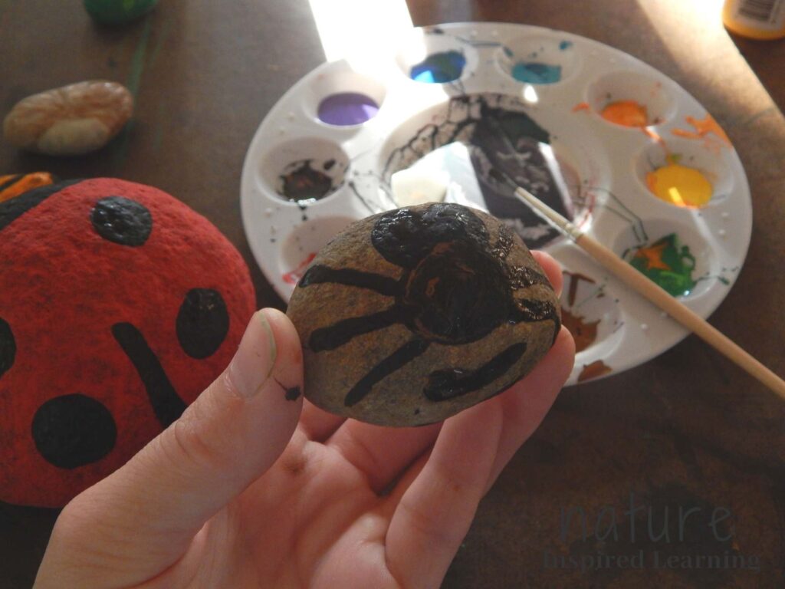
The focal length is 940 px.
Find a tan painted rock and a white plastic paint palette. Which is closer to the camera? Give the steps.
Tan painted rock: at (421, 314), depth ≈ 19.8 cm
White plastic paint palette: at (527, 153), depth ≈ 34.6 cm
Compare the depths: 19.8 < 34.6
Answer: tan painted rock
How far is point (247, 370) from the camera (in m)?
0.191
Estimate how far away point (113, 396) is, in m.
0.227
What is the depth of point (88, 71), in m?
0.403
